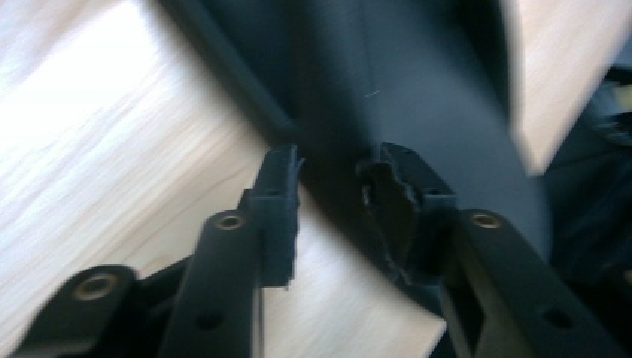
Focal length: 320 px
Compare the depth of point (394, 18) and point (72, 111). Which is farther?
point (394, 18)
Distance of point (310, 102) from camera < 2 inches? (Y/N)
N
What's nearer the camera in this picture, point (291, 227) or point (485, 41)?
point (291, 227)
